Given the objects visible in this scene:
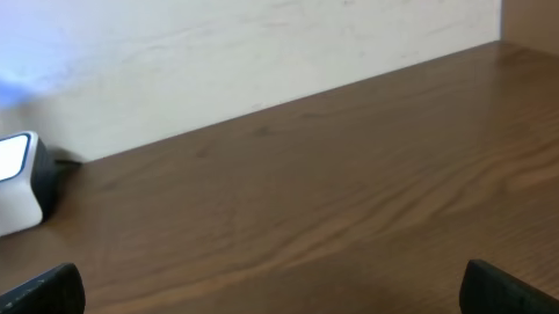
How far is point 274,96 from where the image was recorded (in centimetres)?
60.5

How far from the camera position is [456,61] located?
607mm

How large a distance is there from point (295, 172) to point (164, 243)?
163 millimetres

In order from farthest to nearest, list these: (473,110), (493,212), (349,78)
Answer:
(349,78)
(473,110)
(493,212)

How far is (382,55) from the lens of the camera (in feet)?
2.02

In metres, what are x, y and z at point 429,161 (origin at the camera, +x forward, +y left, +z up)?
(0.399, -0.157, -0.005)

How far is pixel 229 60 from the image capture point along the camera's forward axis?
1.845 ft

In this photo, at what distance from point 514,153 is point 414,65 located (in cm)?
29.4

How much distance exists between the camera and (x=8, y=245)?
432 mm

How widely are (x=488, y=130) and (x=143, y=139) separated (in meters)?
0.48

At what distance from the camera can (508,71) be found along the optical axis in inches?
21.36

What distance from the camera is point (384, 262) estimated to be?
299 millimetres

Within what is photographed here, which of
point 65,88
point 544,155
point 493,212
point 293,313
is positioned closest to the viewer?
point 293,313

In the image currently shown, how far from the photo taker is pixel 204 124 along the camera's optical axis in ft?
1.97

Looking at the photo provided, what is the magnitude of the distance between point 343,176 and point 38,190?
370mm

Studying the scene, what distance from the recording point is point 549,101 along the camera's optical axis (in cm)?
45.1

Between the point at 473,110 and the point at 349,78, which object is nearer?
the point at 473,110

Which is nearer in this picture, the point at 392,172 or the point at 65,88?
the point at 392,172

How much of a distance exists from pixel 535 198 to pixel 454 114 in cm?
17.2

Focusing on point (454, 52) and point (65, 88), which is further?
point (454, 52)

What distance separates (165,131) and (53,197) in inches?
7.18

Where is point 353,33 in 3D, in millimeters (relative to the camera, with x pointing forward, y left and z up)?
(589, -114, 192)

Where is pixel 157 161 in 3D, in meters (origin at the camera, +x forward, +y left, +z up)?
(0.533, 0.175, -0.007)
